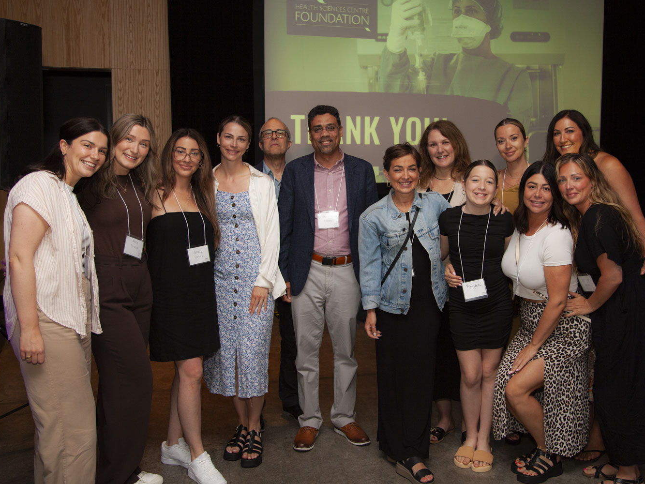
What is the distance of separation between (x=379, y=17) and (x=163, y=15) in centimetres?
226

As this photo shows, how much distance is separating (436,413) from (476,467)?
75 centimetres

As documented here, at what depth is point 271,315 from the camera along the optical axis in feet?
8.84

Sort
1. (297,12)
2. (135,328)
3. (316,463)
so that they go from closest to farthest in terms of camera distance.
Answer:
1. (135,328)
2. (316,463)
3. (297,12)

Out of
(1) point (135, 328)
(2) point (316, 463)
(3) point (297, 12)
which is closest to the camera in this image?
(1) point (135, 328)

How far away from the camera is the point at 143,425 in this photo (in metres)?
2.34

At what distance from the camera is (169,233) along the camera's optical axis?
2398mm

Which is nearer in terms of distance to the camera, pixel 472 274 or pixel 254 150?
pixel 472 274

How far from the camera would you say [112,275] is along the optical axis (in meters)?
2.21

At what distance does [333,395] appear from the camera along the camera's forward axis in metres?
3.62

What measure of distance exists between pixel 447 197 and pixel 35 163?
196 centimetres

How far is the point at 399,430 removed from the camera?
2.54 metres

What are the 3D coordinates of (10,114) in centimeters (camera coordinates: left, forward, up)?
(162, 276, 66)

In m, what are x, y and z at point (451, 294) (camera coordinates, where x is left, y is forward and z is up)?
(-0.63, 2.55, -0.26)

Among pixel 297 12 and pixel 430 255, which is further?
pixel 297 12

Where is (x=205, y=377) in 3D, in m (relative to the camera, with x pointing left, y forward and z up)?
(0.61, 2.74, -0.70)

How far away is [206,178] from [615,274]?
191 centimetres

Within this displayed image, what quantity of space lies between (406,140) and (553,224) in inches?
129

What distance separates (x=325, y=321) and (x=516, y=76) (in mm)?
3948

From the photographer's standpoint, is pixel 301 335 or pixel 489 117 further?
pixel 489 117

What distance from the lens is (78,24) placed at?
5396 millimetres

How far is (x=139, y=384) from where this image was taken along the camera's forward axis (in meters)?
2.29

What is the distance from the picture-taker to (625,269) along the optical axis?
229cm
